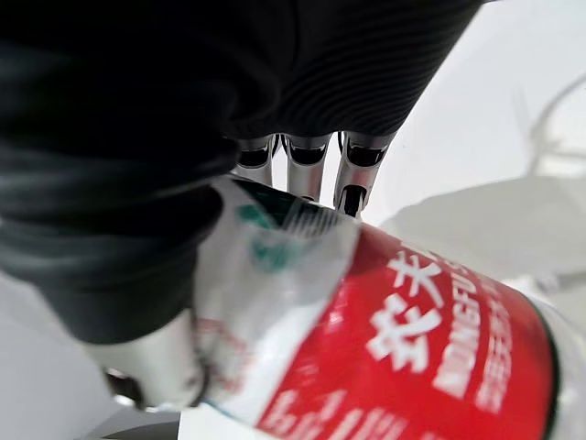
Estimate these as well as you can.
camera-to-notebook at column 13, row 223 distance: notebook not visible
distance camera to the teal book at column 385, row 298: not found
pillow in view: nope
